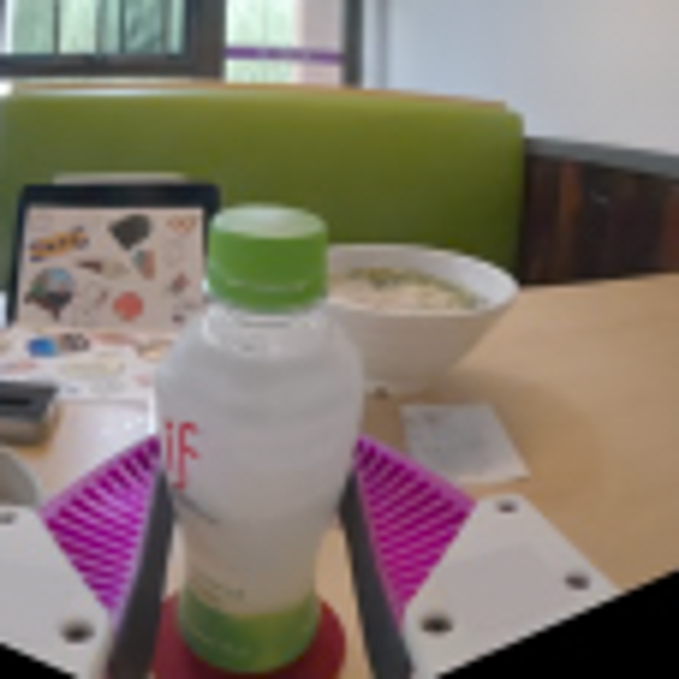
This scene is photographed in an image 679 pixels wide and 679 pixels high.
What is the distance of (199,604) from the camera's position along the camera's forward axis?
0.159 m

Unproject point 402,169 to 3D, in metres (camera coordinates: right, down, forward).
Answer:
(0.155, -0.391, 1.176)

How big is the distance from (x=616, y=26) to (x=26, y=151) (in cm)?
157.9

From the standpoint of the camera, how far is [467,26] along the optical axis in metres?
1.856

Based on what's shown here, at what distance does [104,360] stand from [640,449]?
471 mm

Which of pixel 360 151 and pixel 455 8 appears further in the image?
pixel 455 8

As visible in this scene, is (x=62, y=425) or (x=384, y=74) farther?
(x=384, y=74)

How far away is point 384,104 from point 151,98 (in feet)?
1.743

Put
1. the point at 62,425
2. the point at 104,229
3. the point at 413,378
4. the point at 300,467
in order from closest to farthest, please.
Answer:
the point at 300,467, the point at 62,425, the point at 413,378, the point at 104,229

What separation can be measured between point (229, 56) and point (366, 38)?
0.842 m

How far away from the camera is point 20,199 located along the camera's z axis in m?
0.513

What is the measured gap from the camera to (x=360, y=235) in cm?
120.6

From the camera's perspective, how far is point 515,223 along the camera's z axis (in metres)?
1.327

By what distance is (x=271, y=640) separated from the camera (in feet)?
0.557

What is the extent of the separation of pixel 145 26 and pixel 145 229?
258.6 cm

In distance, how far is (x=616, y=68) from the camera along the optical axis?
117.5 centimetres

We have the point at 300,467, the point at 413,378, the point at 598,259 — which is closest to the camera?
the point at 300,467

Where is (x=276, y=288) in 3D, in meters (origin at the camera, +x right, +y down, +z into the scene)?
(-0.012, -0.010, 0.104)

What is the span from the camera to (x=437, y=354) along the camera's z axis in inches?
15.38

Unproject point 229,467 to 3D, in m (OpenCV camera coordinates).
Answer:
(-0.023, 0.029, 0.111)

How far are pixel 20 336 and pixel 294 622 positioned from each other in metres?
0.440

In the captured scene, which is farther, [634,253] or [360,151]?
[360,151]

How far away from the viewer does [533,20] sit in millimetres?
1459
